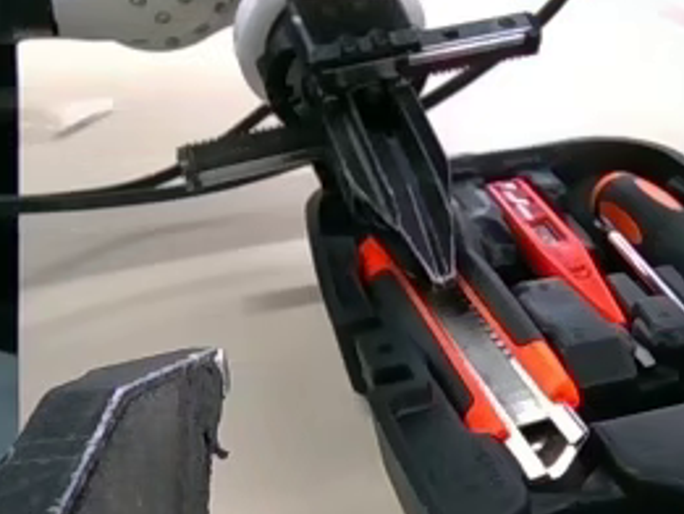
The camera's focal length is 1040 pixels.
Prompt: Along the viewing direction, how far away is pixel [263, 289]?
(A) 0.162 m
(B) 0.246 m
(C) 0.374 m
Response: C

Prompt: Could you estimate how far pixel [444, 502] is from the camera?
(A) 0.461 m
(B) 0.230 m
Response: B

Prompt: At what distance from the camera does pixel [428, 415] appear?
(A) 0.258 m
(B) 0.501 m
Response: A

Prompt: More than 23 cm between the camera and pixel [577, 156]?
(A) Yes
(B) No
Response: A

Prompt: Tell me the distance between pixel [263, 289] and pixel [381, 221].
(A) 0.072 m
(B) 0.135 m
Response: A

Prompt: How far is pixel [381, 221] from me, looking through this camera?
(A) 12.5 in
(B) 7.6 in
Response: A

